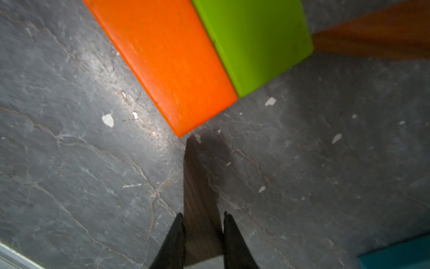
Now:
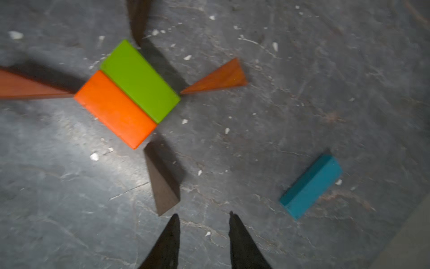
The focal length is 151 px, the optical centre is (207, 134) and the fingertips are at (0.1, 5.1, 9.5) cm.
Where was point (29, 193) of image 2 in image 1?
[13, 146]
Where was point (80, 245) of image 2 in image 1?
[78, 227]
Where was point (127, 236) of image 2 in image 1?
[138, 235]
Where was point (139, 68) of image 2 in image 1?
out of view
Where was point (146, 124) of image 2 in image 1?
[216, 92]
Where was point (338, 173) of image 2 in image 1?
out of view
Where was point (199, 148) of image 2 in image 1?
[276, 154]
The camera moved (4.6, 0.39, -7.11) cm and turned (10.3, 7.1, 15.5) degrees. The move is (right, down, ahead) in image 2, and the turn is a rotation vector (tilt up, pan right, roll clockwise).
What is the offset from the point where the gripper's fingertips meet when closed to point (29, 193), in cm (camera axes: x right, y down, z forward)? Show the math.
Same point in image 1: (13, 146)
Lens distortion: small
Corrected for the turn = (13, 146) rotated by (-10.3, -7.1, -15.5) degrees = (-46, 250)
Shift in x = -46 - 29 = -75 px
Pixels from centre = -46 - 207 = -253 px
Depth = (focal length * move right - pixels from centre * move ahead) / shift = (151 * 4.6 - (-253) * (-7.11)) / (-75) = (694.6 - 1798.83) / (-75) = -1104.23 / (-75) = 14.7 cm
Right of the camera: about -17.4 cm
Down from the camera: about 5.4 cm
From the fingertips = (right, down, depth) - fingertips = (-17.4, 5.4, 14.7) - (0.1, 5.1, 9.5) = (-17.5, 0.3, 5.2) cm
Would closing now pinch that exact spot? no
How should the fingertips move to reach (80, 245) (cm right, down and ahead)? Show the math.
Same point in image 1: (78, 227)
Lens distortion: small
Corrected for the turn = (78, 227) rotated by (-10.3, -7.1, -15.5) degrees = (58, 333)
Shift in y = 333 - 245 = 88 px
Pixels from centre = 333 - 134 = 199 px
Depth = (focal length * move down - pixels from centre * move ahead) / shift = (151 * 0.39 - 199 * (-7.11)) / 88 = (58.89 - (-1414.89)) / 88 = 1473.78 / 88 = 16.7 cm
Right of the camera: about -14.1 cm
Down from the camera: about 11.4 cm
From the fingertips = (right, down, depth) - fingertips = (-14.1, 11.4, 16.7) - (0.1, 5.1, 9.5) = (-14.2, 6.3, 7.2) cm
Would closing now pinch that exact spot? no
